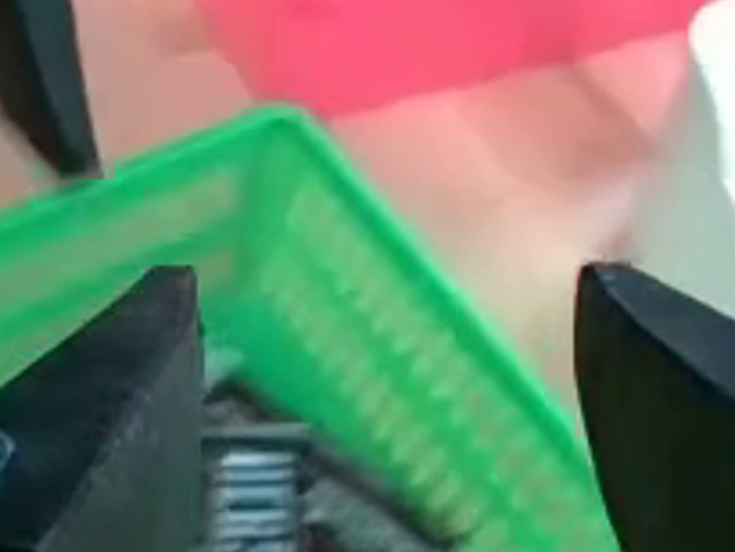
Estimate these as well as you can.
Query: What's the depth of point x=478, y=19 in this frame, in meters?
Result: I'd estimate 0.350 m.
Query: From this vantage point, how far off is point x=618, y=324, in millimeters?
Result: 98 mm or so.
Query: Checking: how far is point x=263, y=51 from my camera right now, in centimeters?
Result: Around 33.9 cm.
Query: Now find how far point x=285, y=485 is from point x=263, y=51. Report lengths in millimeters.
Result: About 135 mm.
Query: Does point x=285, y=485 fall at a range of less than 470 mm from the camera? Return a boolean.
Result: True
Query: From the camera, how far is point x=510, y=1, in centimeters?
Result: Depth: 34.8 cm.
